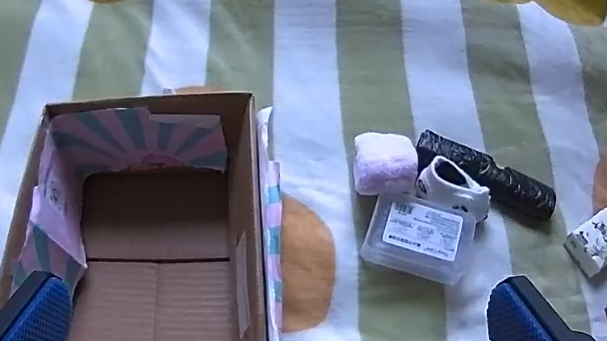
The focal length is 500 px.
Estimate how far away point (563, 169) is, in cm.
44.4
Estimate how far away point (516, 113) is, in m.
0.472
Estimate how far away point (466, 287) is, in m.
0.384
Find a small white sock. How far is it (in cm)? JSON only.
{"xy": [451, 189], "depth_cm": 39.7}
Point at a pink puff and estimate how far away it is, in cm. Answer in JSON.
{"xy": [385, 162], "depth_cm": 39.1}
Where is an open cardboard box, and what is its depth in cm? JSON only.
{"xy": [161, 338], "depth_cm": 35.0}
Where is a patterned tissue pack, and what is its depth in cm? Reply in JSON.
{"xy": [596, 243], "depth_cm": 38.2}
